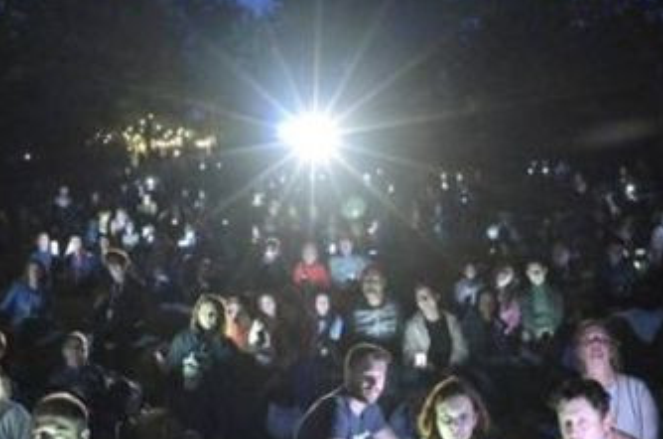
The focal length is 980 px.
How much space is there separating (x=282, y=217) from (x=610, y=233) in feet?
23.6

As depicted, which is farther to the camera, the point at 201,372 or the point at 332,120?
the point at 332,120

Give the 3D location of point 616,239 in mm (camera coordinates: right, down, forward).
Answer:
(4108, 271, 14167)

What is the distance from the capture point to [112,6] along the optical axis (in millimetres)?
39970

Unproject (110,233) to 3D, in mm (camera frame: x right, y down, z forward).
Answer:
(-3912, 227, 17348)

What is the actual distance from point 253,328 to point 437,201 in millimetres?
11914

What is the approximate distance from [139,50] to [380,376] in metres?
37.4

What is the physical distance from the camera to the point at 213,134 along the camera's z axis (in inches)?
2262

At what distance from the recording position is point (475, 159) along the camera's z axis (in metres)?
27.1

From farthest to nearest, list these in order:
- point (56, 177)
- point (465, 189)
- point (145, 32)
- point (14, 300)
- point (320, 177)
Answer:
point (145, 32)
point (56, 177)
point (320, 177)
point (465, 189)
point (14, 300)

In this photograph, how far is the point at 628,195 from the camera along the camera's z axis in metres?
21.3

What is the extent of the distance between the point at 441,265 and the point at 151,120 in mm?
34737

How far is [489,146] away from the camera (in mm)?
26864

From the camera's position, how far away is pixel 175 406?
852 cm

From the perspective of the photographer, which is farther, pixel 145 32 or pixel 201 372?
pixel 145 32

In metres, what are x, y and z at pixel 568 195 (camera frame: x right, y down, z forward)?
(5.44, -0.57, 22.44)

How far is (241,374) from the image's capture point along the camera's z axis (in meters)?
8.50

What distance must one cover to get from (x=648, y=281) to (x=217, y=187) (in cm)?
1847

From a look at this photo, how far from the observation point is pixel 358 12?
37.2 metres

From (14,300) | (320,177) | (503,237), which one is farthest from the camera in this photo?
(320,177)

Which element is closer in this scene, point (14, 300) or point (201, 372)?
point (201, 372)

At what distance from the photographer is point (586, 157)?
27987mm

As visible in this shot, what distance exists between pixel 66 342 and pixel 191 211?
12152 mm
